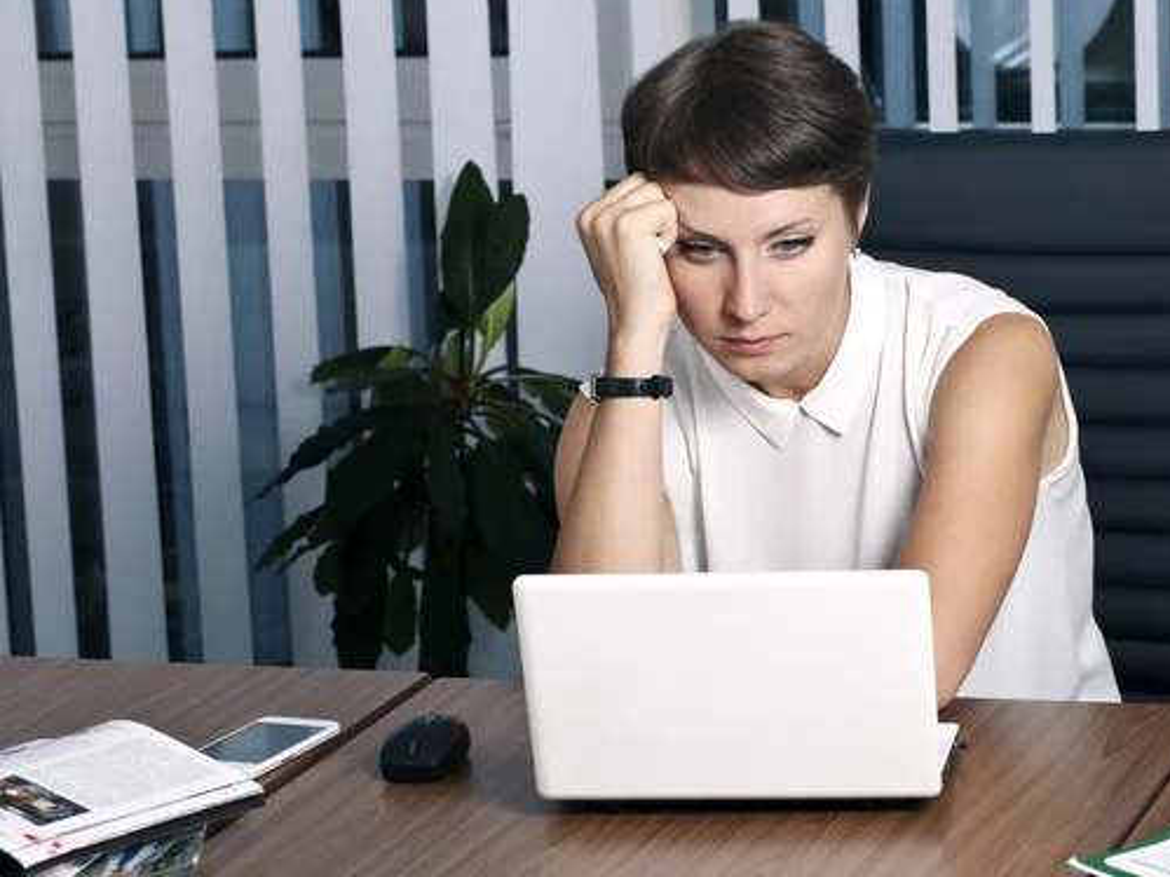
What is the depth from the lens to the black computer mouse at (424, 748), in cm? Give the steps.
Edge pixels: (380, 748), (469, 748)
Physical size across the line of sight ≈ 8.2 cm
Apparent size = 469 − 380 = 89 px
Focal length ≈ 4300 px
Depth = focal length × physical size ÷ apparent size = 4300 × 8.2 ÷ 89 = 396.2 cm
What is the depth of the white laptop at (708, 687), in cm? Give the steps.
Edge pixels: (524, 692), (936, 687)
Physical size across the line of sight ≈ 36.4 cm
Apparent size = √((936 − 524)² + (692 − 687)²) = 412 px
Depth = focal length × physical size ÷ apparent size = 4300 × 36.4 ÷ 412 = 379.9 cm
